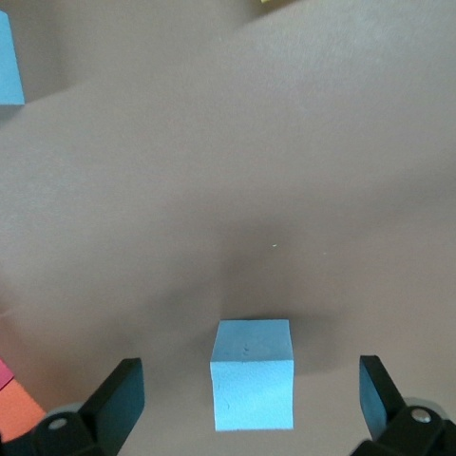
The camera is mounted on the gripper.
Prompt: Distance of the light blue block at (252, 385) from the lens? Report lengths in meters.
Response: The camera is separated from the light blue block at (252, 385) by 0.265 meters.

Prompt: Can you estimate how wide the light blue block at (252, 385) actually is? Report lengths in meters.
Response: For the light blue block at (252, 385), the width is 0.059 meters.

